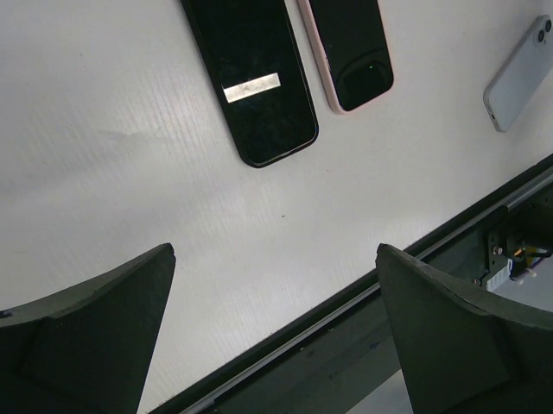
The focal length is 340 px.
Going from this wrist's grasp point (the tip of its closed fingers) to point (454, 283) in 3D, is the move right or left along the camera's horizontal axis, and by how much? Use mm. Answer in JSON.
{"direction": "right", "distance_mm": 53}

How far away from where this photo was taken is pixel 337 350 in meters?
0.387

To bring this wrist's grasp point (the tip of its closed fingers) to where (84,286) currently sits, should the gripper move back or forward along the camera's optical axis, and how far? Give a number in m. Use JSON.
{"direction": "back", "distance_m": 0.054}

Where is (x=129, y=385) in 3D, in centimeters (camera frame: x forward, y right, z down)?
(10.4, -4.7, 5.4)

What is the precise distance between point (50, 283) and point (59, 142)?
0.098 metres

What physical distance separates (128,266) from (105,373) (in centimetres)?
3.4

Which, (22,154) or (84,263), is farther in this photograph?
(84,263)

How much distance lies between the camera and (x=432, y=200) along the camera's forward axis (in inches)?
16.20

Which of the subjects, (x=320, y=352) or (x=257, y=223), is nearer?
(x=257, y=223)

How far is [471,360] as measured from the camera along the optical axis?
0.251ft

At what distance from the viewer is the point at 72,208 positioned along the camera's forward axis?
0.231 meters

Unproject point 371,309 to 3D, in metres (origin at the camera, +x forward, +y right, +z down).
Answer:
(0.400, 0.110, 0.115)

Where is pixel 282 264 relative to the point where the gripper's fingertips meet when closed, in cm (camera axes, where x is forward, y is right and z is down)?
(17.7, 0.6, 3.3)

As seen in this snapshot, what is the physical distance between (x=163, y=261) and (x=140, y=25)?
0.177 metres

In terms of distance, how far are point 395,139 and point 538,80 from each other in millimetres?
260

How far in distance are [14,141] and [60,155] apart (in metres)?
0.025

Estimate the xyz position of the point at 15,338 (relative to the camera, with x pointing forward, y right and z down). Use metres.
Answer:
(0.060, -0.047, 0.023)

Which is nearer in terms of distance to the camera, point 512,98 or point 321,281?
point 321,281

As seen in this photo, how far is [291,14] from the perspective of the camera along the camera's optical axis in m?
0.275

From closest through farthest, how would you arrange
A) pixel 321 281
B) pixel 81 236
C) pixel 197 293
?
1. pixel 81 236
2. pixel 197 293
3. pixel 321 281

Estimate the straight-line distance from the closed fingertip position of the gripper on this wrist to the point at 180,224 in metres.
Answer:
0.143

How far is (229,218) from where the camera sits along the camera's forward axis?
289mm

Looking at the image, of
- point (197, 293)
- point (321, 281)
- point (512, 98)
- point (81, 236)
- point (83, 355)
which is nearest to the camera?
point (83, 355)

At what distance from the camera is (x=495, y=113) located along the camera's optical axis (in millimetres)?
421

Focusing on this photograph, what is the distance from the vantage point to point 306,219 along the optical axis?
1.075ft

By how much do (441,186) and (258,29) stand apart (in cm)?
28.9

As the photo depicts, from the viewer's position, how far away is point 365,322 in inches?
15.70
